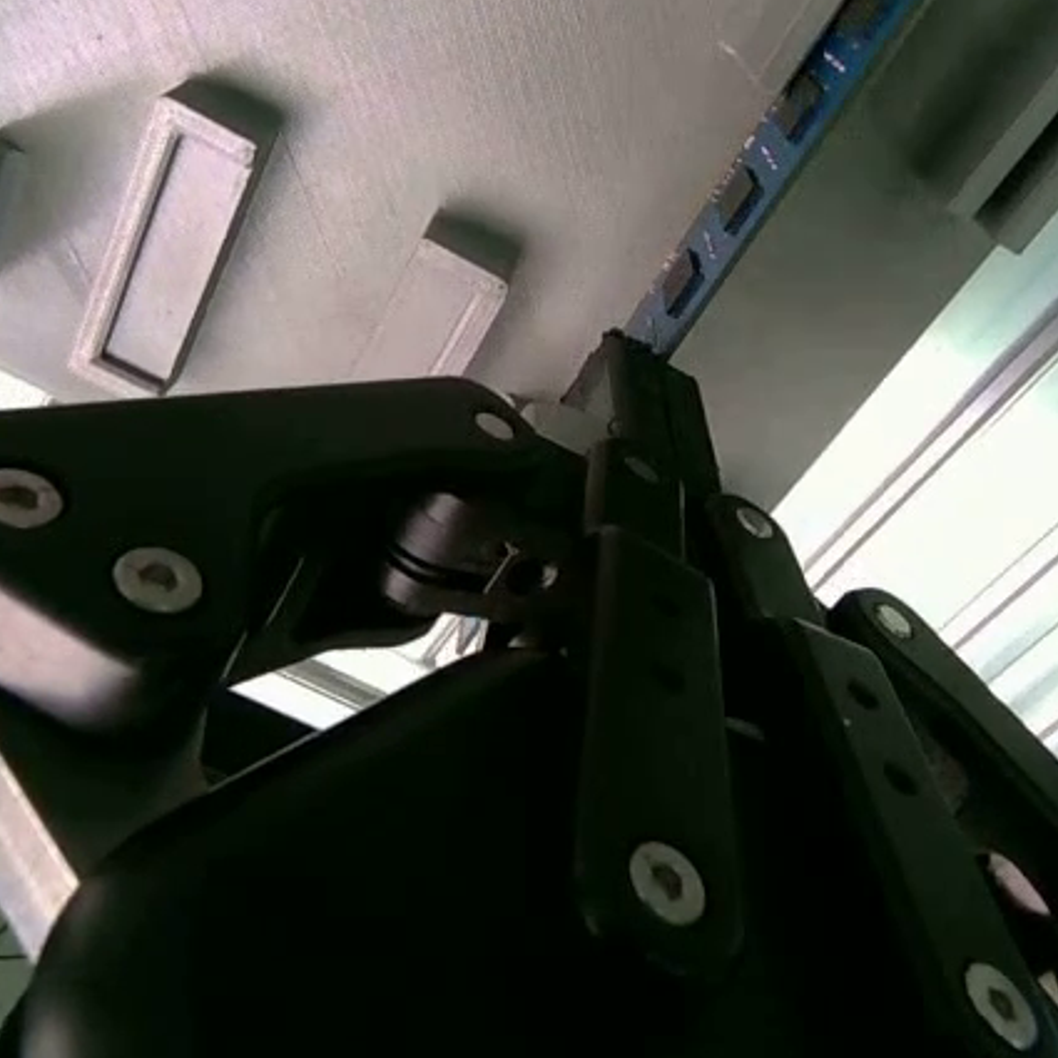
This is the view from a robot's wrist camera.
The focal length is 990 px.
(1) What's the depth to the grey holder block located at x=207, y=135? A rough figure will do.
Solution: 0.16 m
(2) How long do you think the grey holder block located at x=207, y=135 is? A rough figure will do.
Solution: 0.06 m
